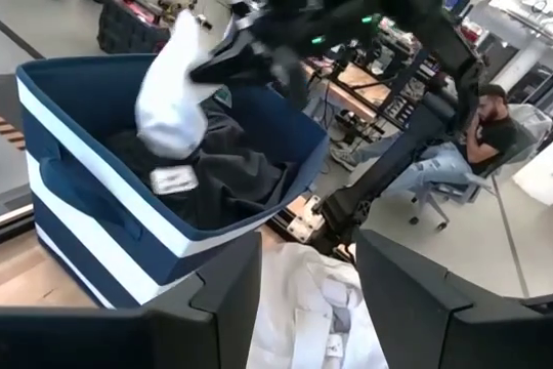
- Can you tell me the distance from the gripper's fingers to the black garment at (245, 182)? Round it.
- About 37 cm from the black garment at (245, 182).
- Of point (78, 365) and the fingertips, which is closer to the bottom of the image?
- Point (78, 365) is nearer the bottom of the image than the fingertips.
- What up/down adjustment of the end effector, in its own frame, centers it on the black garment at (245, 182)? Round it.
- It's 10 cm down.
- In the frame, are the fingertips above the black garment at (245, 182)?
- No.
